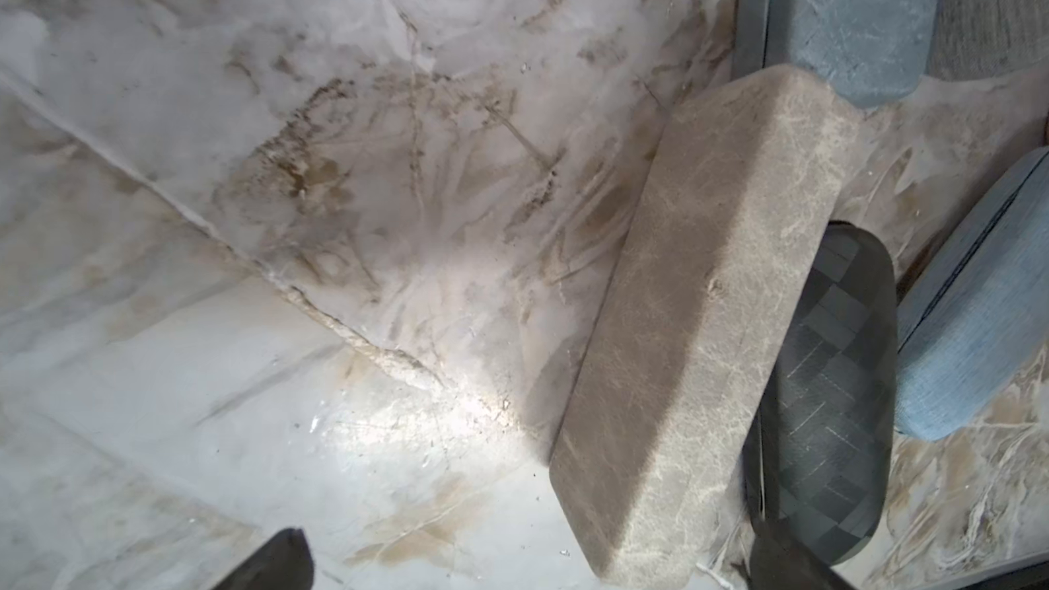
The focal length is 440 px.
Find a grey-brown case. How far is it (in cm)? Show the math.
Pixel: (690, 322)
Edges: (599, 577), (792, 67)
Apparent size = √((792 − 599)² + (577 − 67)²) = 545 px
Real size ≈ 15.4 cm
Depth = focal length × real size / apparent size = 440 × 15.4 / 545 = 12.4 cm
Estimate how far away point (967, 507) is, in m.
0.292
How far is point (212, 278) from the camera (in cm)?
15.3
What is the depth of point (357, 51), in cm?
15.1
